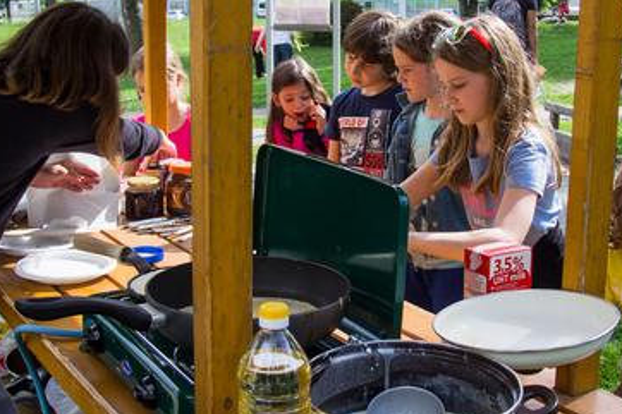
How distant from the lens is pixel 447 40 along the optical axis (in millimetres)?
2503

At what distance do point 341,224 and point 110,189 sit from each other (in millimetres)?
1504

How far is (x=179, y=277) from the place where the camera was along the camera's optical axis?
198cm

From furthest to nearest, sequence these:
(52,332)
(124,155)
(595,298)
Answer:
1. (124,155)
2. (52,332)
3. (595,298)

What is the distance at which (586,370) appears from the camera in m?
1.79

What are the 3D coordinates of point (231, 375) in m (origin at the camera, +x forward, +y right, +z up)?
(1.37, -0.12, -0.25)

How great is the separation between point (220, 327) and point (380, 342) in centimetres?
34

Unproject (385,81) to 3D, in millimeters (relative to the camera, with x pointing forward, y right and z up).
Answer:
(3945, 325, 544)

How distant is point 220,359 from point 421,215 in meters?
1.73

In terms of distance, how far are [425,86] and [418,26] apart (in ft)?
0.71

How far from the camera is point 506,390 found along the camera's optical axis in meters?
1.44

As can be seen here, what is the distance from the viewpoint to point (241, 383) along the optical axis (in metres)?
1.33

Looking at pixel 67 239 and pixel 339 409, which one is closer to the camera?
pixel 339 409

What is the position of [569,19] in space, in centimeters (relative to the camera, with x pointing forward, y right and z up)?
(3932, 1129, 817)

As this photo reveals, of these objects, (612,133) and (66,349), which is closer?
(612,133)

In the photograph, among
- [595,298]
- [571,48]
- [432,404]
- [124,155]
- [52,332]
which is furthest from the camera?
[571,48]

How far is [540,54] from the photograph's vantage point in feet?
68.1

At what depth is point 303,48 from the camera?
82.9 feet

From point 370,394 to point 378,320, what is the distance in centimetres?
39

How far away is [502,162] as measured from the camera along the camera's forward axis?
2.54 m

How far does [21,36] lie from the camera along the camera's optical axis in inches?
100.0

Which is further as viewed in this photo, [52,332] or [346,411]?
[52,332]

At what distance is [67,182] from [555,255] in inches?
66.4
